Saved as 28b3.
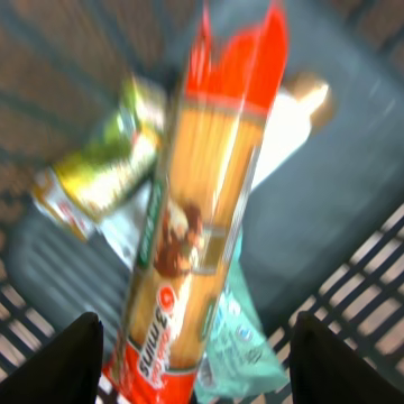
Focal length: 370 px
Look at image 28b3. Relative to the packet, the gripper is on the right.
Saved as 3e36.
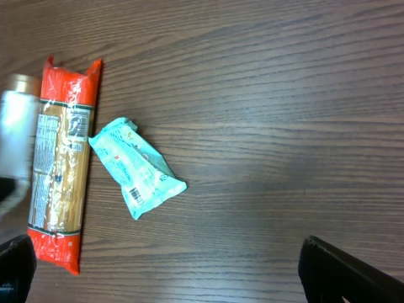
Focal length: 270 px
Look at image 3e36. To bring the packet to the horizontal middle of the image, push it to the right.
